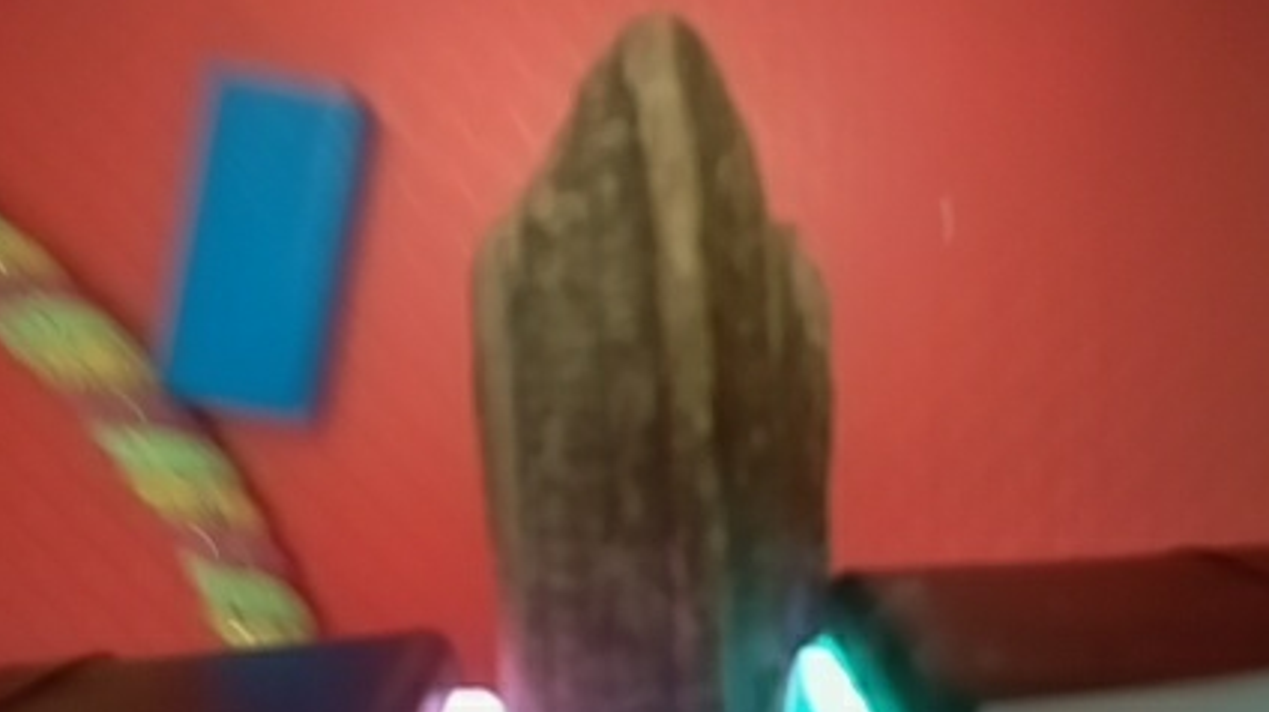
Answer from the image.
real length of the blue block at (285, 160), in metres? 0.062 m
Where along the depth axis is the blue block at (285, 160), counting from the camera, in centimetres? 18.2 cm
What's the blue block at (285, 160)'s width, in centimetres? 2.9 cm
